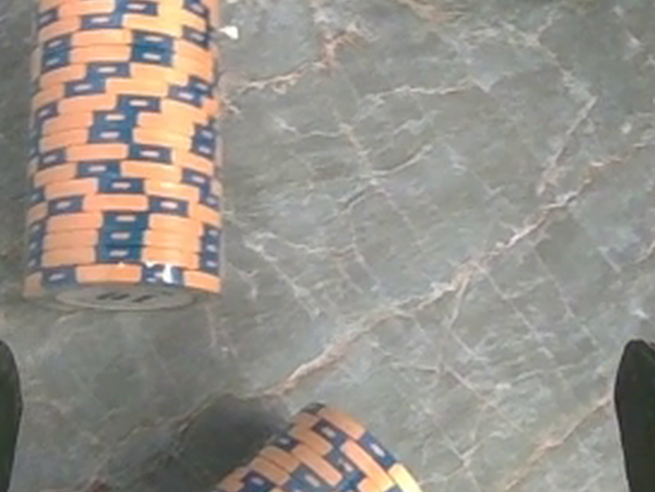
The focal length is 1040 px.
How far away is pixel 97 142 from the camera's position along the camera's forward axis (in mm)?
198

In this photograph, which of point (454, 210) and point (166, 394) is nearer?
point (166, 394)

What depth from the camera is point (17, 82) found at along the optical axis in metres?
0.233

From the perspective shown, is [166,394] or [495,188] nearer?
[166,394]

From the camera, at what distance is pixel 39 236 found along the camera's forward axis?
19.9cm

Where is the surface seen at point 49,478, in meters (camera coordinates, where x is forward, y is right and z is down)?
(0.217, -0.058, 0.049)

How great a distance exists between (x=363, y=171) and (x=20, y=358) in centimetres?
9.4

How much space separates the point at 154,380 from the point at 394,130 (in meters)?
0.088

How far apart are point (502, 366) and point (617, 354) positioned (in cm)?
3.5

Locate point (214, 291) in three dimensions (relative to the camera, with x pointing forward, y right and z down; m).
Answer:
(0.204, -0.022, 0.009)

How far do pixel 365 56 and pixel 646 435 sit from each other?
0.154m

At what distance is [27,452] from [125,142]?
2.74 inches

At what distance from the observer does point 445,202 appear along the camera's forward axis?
26.5 centimetres

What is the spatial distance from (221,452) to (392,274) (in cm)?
6.0

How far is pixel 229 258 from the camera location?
242 mm

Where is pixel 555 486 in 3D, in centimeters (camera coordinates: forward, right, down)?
(25.8, 5.7, 6.0)

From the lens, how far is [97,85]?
0.200 meters

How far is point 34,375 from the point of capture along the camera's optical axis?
0.723ft

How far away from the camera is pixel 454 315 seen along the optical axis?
0.850ft

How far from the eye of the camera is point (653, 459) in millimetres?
133
